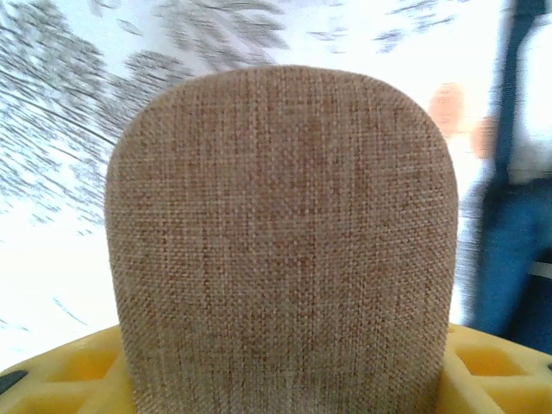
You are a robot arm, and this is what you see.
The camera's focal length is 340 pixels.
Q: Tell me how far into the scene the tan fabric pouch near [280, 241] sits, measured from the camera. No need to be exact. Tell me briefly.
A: It's about 2 inches away.
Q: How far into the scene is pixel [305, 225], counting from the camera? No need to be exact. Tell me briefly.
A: Close to 2 inches.
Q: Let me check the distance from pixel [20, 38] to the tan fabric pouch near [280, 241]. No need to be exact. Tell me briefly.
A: The distance is about 5 inches.
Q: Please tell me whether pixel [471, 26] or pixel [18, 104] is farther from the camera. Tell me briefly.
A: Probably pixel [471, 26].
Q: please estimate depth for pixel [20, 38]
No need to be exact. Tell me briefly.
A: 4 inches from the camera.
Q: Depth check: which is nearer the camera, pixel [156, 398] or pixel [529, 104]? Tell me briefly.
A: I'd say pixel [156, 398].
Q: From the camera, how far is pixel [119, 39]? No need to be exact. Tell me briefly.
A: Approximately 5 inches.
